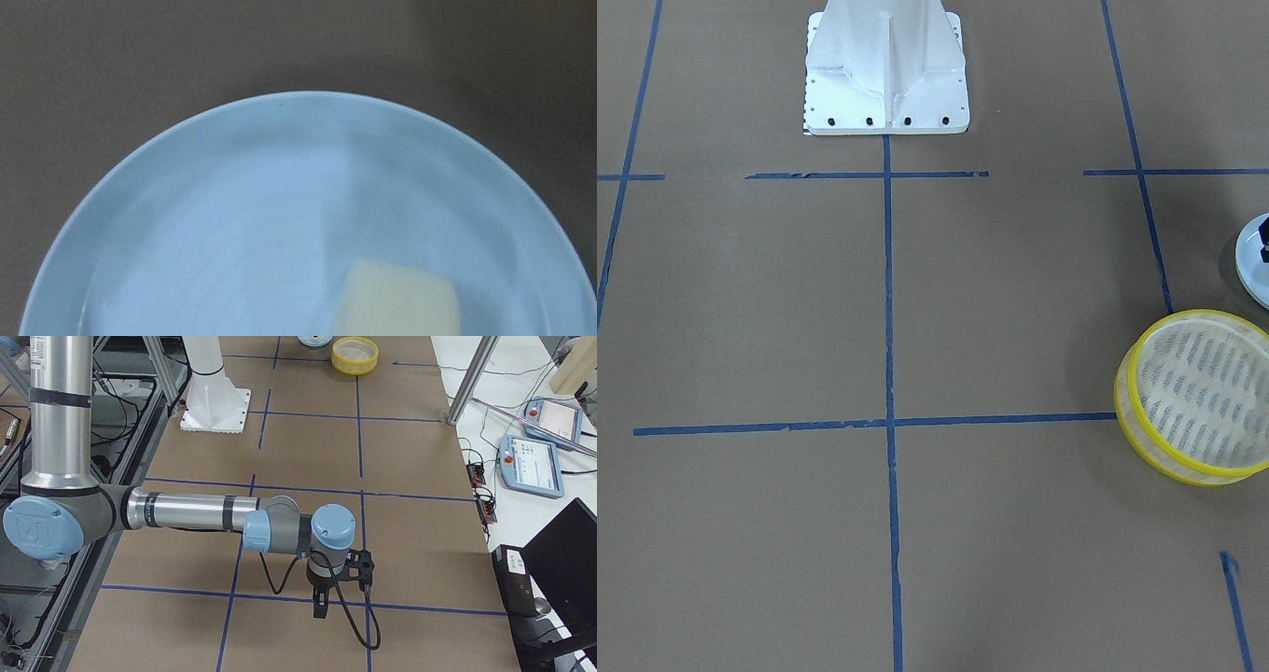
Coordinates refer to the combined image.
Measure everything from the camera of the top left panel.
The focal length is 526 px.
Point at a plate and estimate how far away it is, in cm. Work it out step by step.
Pixel: (211, 215)
Endpoints: (63, 226), (559, 226)
Size in pixels = 559 - 63 = 496 px
True size: about 15.7 cm
Depth = focal length * true size / size in pixels = 526 * 15.7 / 496 = 16.6 cm
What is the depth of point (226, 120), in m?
0.173
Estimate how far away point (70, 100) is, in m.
0.190
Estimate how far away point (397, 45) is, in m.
0.192
